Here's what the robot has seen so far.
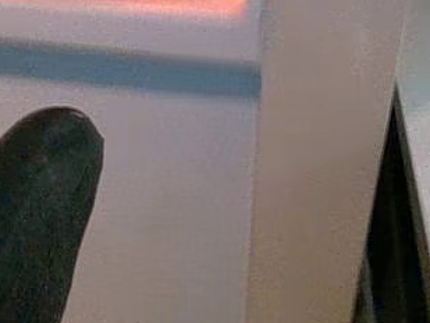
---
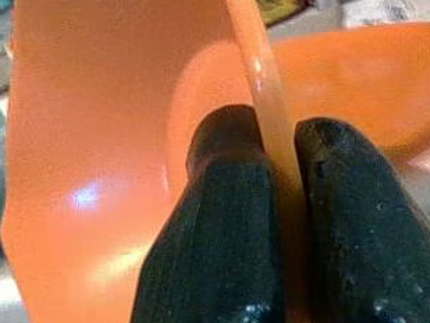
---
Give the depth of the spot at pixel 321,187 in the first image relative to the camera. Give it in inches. 16.8 inches
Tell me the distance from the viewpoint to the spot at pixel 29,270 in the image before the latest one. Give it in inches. 2.8 inches
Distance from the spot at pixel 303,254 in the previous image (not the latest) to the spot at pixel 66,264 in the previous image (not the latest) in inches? 15.6 inches
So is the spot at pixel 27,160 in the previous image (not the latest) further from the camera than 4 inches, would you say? Nope
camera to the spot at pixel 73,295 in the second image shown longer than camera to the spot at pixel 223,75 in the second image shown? Yep
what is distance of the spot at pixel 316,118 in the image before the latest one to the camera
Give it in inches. 15.5 inches
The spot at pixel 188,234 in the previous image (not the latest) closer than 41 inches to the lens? Yep
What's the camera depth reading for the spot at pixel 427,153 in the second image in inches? 10.0 inches
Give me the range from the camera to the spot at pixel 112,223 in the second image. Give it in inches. 8.9 inches
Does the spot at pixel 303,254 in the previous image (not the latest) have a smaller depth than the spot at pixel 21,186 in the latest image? Nope
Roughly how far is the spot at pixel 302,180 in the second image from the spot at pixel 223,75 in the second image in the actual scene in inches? 3.1 inches
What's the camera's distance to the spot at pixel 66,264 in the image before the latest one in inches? 3.3 inches
